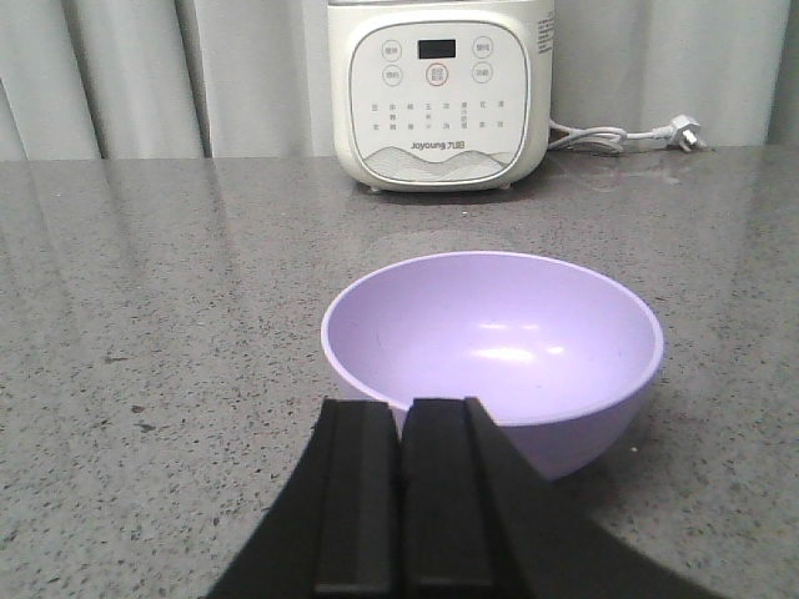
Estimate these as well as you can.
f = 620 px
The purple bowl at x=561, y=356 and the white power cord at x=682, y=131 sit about 48.2 centimeters from each other.
